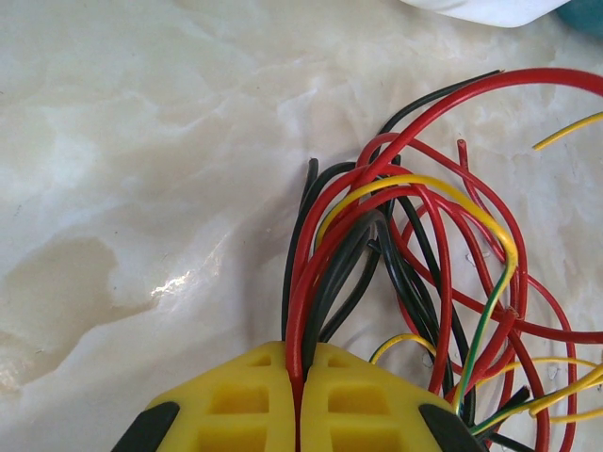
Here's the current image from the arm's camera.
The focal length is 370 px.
The z-distance from the camera to point column 167, row 133 is 0.110m.
The z-distance from the camera to point column 198, row 33 is 0.121m.
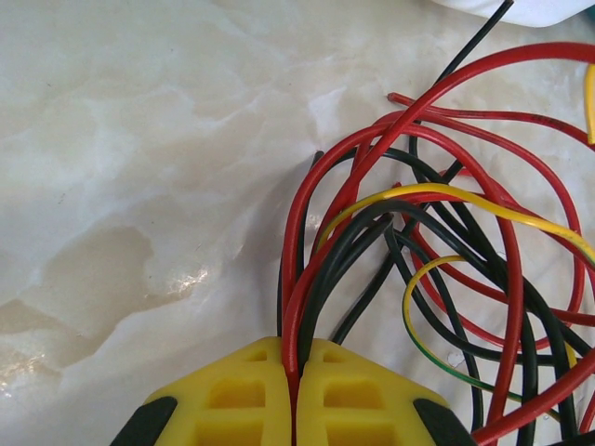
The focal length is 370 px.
The z-distance from the camera to point column 67, row 169 is 0.093m.
The z-distance from the camera to point column 302, row 81 is 0.130m.
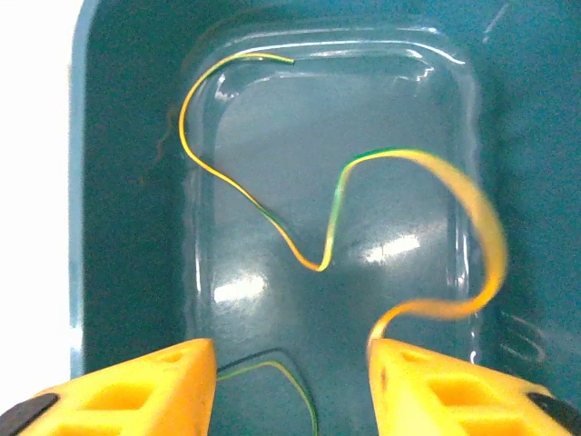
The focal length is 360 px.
The z-distance from the camera to point column 130, row 333 is 0.137m.
The z-distance from the camera to point column 231, row 365 is 0.171m.
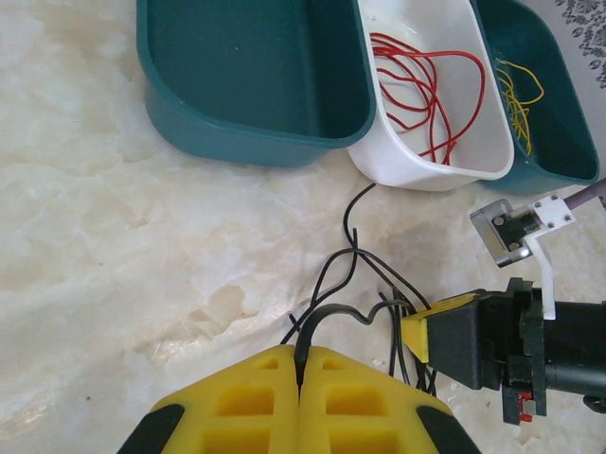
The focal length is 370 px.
The z-distance from the camera to point column 458, row 43 is 0.400m.
The z-distance from the camera to point column 316, row 418 is 0.061m.
